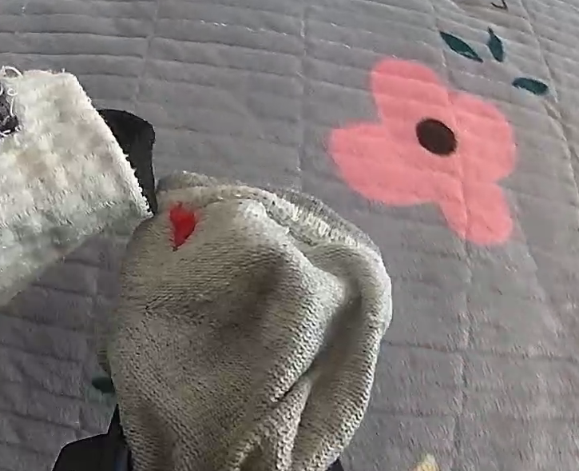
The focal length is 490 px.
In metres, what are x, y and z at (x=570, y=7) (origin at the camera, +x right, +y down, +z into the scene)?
(0.206, -0.162, 0.281)

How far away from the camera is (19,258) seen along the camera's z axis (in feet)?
0.359

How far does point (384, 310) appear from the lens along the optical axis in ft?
0.323

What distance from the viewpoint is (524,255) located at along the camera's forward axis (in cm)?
20.4

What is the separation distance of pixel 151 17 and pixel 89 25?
31 millimetres

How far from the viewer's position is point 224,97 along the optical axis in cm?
20.9

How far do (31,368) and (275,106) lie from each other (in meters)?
0.148

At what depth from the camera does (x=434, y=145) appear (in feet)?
0.709

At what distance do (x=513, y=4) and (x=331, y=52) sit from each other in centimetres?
14.6

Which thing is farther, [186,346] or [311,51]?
[311,51]

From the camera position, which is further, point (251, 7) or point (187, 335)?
point (251, 7)

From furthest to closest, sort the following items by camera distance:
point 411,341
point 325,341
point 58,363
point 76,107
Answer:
point 411,341, point 58,363, point 76,107, point 325,341

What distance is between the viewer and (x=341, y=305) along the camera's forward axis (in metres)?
0.097

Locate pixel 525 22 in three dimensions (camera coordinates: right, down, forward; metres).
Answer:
(0.152, -0.133, 0.263)

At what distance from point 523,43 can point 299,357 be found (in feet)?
0.847

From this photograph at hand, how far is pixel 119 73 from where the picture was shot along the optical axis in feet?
0.681

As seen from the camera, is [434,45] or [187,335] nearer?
[187,335]

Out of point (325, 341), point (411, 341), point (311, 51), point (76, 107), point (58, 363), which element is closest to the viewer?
point (325, 341)

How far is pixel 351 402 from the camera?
0.281 ft

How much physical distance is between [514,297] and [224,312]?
0.149 meters

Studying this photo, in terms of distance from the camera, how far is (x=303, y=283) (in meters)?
0.093

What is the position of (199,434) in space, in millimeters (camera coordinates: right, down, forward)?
(-16, 36, 84)

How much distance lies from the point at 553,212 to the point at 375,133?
0.096 m
